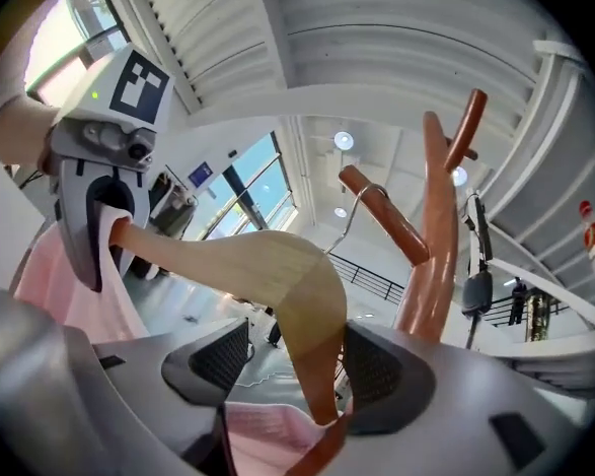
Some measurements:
What's the 3D distance point (195,121) to point (332,236)?
5.88 m

Distance of point (341,266) from the lens?
5.86 m

Does this frame include the coat rack?
Yes

